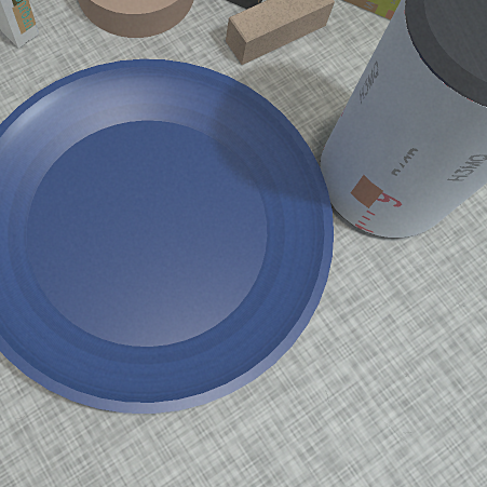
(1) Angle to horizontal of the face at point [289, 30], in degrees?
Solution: 90 degrees.
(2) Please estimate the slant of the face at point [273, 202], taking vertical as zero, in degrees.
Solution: 70 degrees.
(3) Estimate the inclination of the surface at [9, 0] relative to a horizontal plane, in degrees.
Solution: 90 degrees.
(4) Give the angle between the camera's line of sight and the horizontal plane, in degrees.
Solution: 71 degrees.
